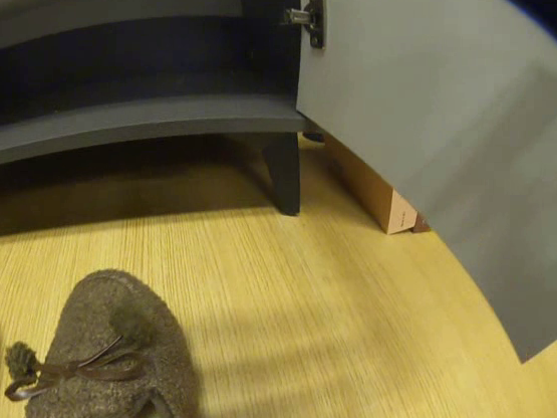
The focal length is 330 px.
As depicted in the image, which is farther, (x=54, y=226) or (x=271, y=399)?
(x=54, y=226)

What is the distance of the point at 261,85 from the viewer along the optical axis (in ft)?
1.254

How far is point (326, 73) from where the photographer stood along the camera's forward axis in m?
0.227

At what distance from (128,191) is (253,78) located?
24.5 centimetres

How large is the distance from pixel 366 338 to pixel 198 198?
0.830 ft

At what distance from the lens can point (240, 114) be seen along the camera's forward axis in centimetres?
27.6

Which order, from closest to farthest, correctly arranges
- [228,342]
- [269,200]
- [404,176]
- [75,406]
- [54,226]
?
[75,406]
[404,176]
[228,342]
[54,226]
[269,200]

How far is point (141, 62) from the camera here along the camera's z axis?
1.499ft

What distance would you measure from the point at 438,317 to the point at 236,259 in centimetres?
21.7

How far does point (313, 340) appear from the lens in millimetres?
236

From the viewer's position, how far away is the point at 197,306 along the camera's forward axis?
24.3 centimetres

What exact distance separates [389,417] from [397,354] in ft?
0.207

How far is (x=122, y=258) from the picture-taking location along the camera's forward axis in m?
0.272

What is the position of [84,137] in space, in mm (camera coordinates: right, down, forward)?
(-154, -77, 229)

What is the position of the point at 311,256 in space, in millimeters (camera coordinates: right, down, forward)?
(34, 52, 319)

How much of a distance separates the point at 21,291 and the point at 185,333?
0.544 ft

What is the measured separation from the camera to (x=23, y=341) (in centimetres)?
17.3

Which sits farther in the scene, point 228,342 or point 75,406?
point 228,342

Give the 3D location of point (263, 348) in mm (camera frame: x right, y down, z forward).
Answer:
(-7, 118, 222)

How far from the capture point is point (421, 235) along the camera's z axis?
39.3 cm

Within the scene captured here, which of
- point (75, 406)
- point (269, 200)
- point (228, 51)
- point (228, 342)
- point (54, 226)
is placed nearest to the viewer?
point (75, 406)

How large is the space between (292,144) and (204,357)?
9.53 inches

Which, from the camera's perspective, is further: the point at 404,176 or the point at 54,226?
the point at 54,226
